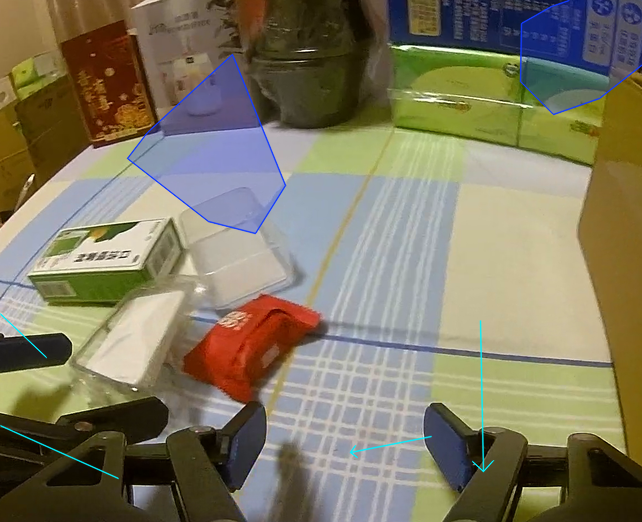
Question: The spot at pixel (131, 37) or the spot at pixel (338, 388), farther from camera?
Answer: The spot at pixel (131, 37)

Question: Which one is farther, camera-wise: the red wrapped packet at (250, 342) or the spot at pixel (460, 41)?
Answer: The spot at pixel (460, 41)

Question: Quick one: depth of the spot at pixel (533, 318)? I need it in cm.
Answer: 20.9 cm

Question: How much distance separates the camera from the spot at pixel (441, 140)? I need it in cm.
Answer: 38.8 cm

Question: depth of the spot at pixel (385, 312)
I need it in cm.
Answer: 22.7 cm

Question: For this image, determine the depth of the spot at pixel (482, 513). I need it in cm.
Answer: 5.5 cm

